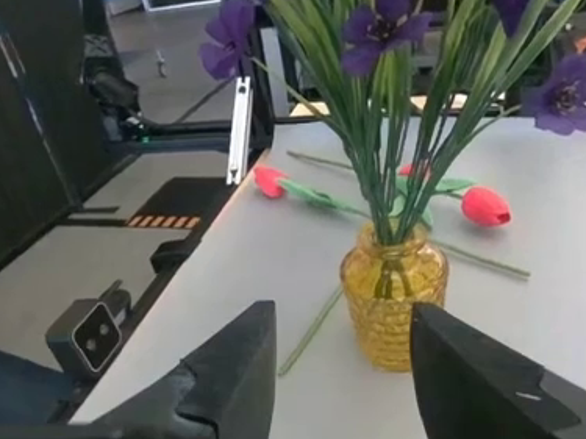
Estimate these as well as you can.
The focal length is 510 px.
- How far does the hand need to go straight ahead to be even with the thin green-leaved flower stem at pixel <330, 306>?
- roughly 11.0 inches
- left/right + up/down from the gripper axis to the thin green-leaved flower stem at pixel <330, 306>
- right: 0.6 inches / down: 6.0 inches
